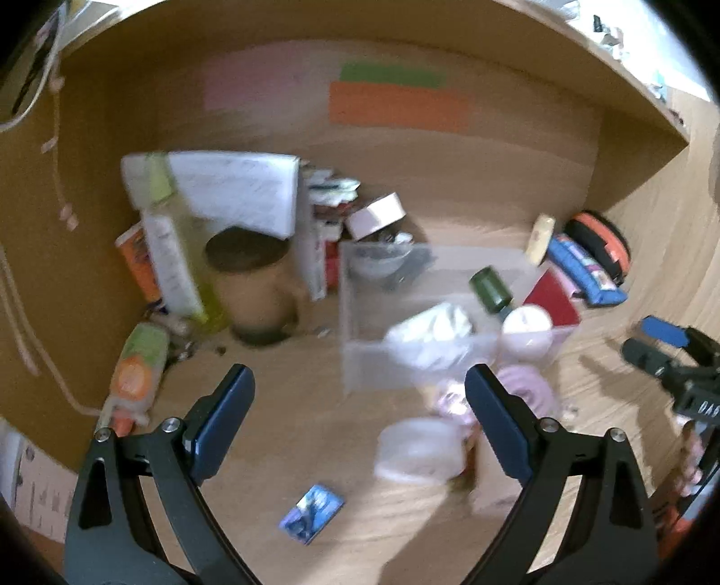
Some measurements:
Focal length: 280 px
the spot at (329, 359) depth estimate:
11 in
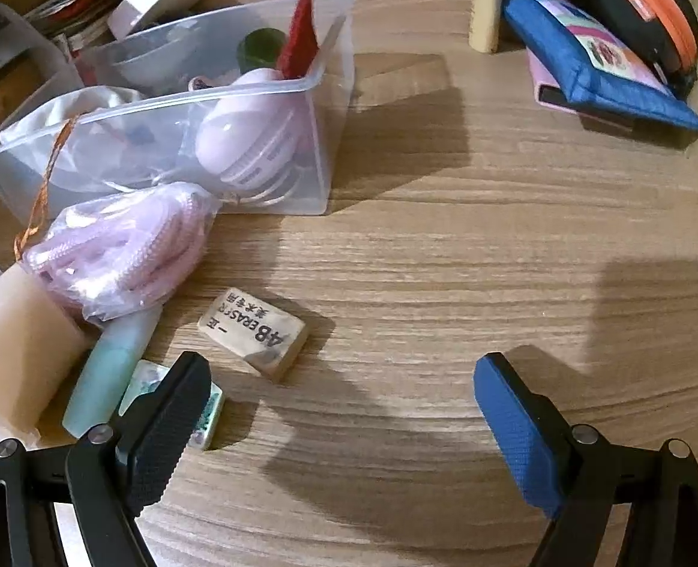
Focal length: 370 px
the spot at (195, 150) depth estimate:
6 in
